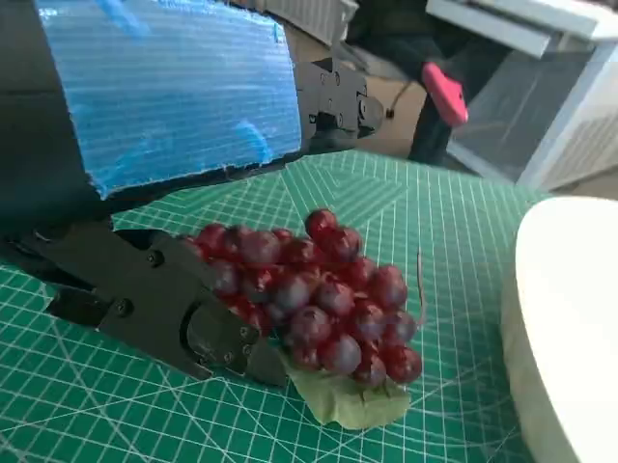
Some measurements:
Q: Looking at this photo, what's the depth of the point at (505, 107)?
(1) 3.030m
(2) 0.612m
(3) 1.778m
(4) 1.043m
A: 3
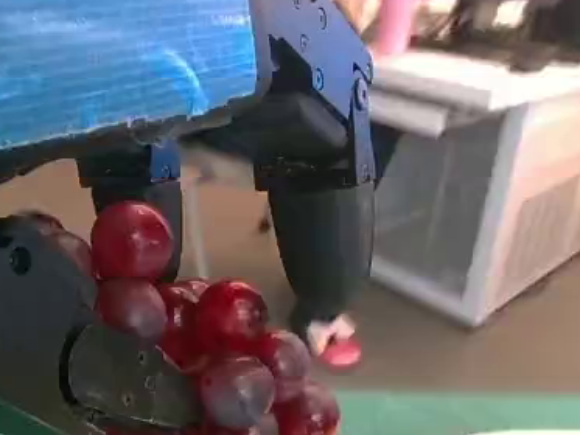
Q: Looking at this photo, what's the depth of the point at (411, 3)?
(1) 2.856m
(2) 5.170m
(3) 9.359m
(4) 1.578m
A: 4
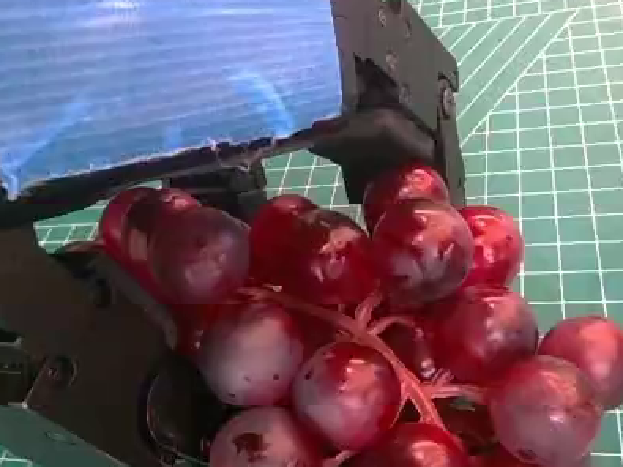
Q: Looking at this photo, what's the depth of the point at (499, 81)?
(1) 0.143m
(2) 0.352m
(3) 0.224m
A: 3
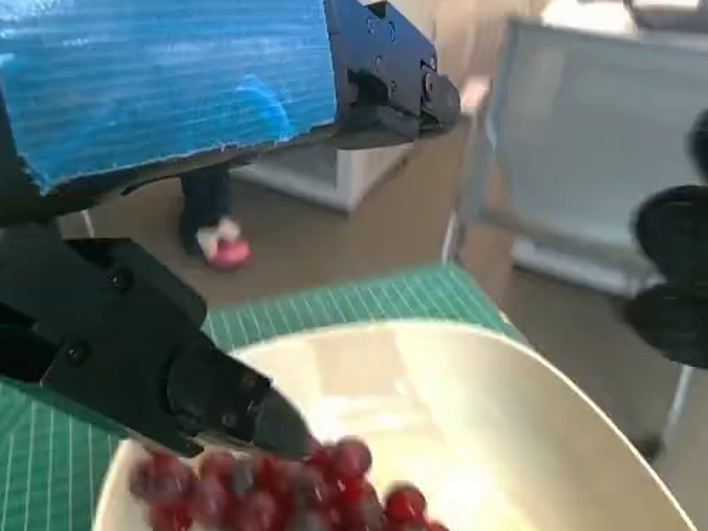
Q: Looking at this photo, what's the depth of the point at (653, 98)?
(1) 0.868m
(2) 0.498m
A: 1
